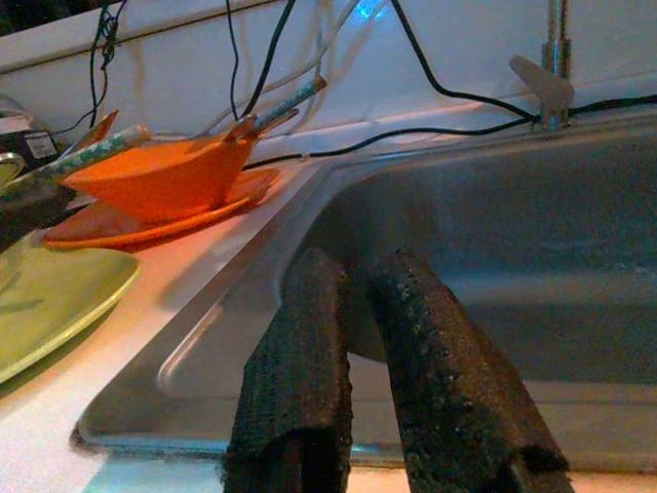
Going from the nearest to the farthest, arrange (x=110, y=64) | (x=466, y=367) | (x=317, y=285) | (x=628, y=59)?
(x=466, y=367) < (x=317, y=285) < (x=628, y=59) < (x=110, y=64)

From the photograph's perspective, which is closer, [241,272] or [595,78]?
[241,272]

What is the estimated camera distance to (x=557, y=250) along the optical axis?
39.0 centimetres

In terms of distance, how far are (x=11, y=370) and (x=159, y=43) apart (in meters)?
0.49

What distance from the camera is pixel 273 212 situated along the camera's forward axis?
13.19 inches

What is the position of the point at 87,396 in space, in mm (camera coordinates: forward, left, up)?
(152, 90, -58)

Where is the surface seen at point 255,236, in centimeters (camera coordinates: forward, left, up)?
(28.8, 5.2, 0.4)

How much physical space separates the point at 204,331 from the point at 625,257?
0.38 m

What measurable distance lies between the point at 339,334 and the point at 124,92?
608 mm

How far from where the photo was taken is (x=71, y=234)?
34.3 centimetres

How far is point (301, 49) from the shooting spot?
0.48 m

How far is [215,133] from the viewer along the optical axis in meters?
0.54

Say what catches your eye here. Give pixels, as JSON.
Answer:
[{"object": "orange plate", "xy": [114, 227]}]

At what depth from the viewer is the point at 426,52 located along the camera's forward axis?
1.488 feet

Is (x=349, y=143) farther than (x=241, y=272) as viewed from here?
Yes

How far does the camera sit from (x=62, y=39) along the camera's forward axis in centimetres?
53.9

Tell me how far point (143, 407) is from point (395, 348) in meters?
0.10

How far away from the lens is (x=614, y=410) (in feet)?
0.33
